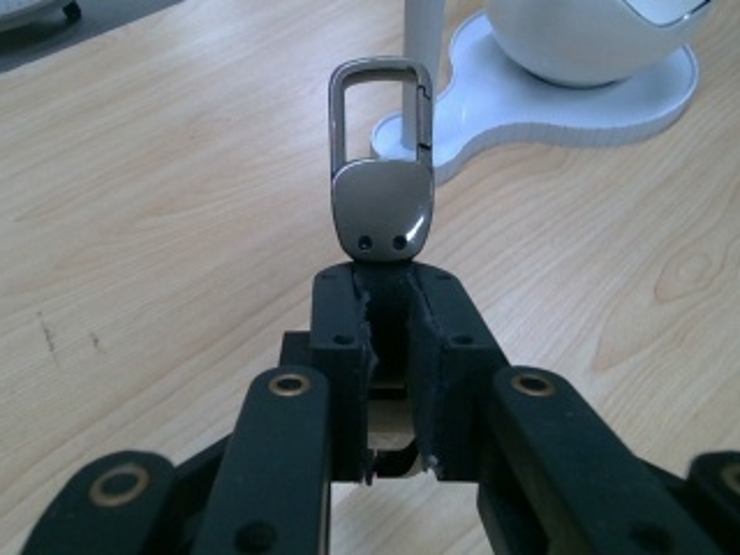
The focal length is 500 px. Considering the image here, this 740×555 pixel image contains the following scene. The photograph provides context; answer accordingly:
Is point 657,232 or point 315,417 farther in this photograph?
point 657,232

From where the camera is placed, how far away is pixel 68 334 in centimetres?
25.3

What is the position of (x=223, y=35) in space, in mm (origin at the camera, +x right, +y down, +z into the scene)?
(-127, -208, 422)

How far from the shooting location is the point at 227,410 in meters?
0.23

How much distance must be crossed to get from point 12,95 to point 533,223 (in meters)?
0.40

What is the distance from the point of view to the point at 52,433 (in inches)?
8.78

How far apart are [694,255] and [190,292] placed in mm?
274

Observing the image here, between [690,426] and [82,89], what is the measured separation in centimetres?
45.3

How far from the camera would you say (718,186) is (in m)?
0.31

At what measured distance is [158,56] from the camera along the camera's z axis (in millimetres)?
405

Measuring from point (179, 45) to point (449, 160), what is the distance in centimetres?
26.9

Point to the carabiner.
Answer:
[380, 163]

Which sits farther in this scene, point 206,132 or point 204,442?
point 206,132

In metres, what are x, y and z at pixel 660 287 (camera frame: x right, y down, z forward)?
(0.149, 0.005, 0.270)

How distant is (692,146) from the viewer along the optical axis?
334mm

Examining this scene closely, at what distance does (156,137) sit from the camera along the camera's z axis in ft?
1.13

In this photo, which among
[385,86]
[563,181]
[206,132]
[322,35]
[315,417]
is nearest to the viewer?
[315,417]

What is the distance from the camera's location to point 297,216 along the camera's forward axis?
11.82 inches
